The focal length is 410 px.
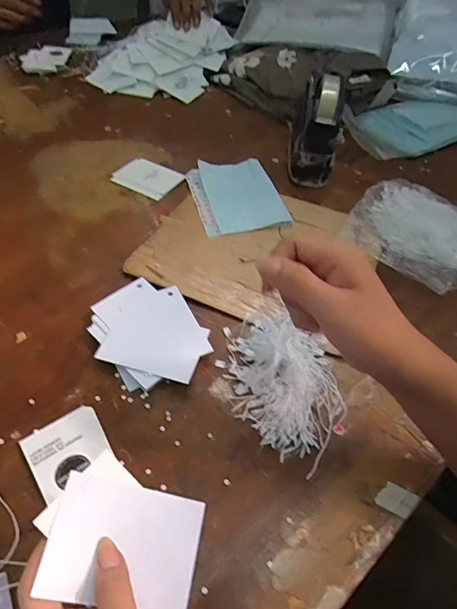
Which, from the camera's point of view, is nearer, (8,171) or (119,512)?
(119,512)

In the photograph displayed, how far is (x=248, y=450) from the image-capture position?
370 millimetres

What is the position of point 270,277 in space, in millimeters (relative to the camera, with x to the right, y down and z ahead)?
(28, -18, 269)

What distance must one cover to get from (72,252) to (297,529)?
0.41 metres

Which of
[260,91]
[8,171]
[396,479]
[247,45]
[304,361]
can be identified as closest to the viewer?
[396,479]

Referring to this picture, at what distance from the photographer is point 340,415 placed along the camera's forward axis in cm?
39.8

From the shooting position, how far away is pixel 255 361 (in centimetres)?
42.0

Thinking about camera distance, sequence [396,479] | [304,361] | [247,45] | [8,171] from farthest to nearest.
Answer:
1. [247,45]
2. [8,171]
3. [304,361]
4. [396,479]

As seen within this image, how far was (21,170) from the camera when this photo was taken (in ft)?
2.06

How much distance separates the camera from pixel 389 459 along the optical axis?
37.2 cm

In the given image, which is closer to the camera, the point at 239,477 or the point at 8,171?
the point at 239,477

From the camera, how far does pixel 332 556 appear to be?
0.32 m

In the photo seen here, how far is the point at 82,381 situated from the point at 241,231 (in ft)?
0.94

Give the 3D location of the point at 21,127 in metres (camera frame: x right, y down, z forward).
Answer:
(-0.362, -0.310, 0.716)

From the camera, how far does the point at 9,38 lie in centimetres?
92.0

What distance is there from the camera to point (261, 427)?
384mm

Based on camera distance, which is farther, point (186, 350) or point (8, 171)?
point (8, 171)

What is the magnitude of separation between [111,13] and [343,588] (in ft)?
7.11

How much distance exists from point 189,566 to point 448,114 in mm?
875

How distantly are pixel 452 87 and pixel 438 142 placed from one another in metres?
0.22

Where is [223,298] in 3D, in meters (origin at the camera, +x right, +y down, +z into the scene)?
(-0.006, -0.007, 0.483)

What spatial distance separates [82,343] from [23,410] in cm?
8.7

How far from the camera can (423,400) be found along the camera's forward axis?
28.3cm
